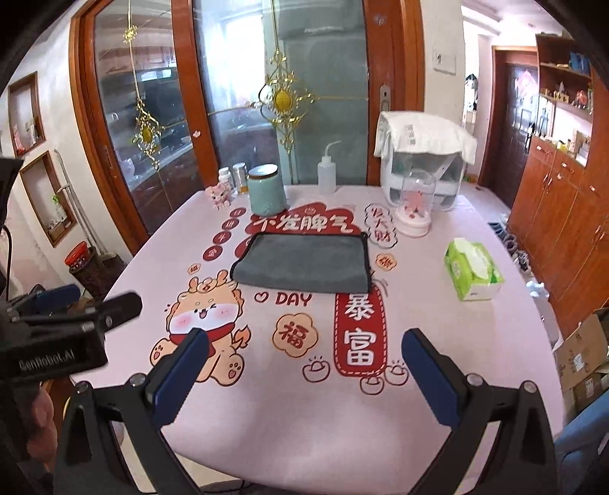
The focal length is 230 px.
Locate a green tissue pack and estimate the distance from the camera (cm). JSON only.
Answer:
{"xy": [472, 270], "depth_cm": 38.0}

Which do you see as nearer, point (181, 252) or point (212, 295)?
point (212, 295)

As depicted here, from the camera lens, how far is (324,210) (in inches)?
27.69

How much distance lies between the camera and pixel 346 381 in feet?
1.084

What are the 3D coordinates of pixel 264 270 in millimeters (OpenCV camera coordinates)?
(-87, 19, 493)

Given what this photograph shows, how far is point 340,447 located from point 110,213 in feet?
5.243

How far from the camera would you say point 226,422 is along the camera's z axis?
11.21 inches

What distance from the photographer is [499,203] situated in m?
2.130

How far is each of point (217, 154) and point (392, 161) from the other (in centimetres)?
67.5

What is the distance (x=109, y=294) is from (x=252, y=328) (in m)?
0.485

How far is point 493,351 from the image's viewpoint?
315 millimetres

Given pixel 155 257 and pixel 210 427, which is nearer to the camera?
pixel 210 427

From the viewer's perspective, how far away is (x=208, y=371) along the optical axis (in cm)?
35.2

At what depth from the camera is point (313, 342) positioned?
0.389 m

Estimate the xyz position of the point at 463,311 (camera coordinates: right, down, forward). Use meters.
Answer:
(0.328, 0.103, 0.395)

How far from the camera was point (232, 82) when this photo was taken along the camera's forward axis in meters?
0.632

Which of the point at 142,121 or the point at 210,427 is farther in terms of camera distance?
the point at 142,121

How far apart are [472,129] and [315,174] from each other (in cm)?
309.2
